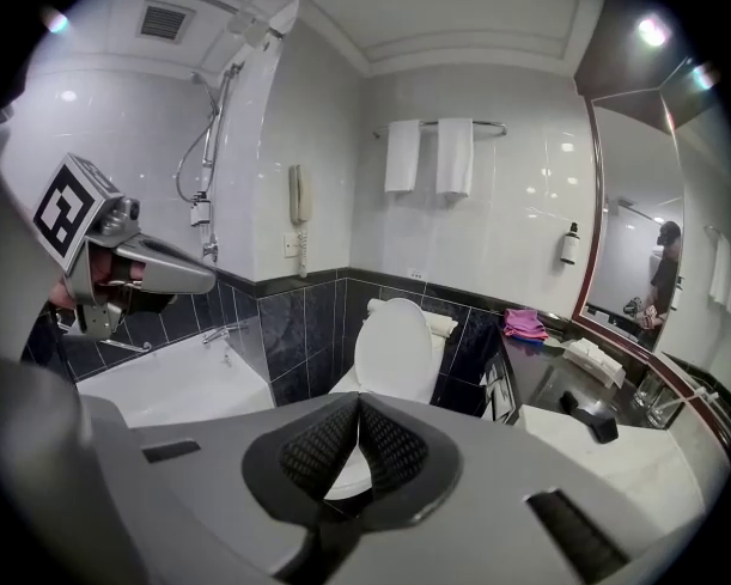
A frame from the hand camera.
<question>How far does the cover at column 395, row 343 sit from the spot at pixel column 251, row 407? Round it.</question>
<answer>Roughly 29 in</answer>
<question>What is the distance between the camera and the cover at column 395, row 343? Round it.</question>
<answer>Roughly 30 in</answer>
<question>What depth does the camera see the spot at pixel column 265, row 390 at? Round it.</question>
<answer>Roughly 28 in</answer>
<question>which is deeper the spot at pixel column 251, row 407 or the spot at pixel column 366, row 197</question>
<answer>The spot at pixel column 366, row 197</answer>
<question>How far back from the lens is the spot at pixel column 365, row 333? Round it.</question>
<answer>Roughly 32 in</answer>
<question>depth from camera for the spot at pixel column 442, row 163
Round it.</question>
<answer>Roughly 25 in</answer>
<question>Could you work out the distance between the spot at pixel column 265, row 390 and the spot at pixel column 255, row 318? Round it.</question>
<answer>Roughly 15 in</answer>
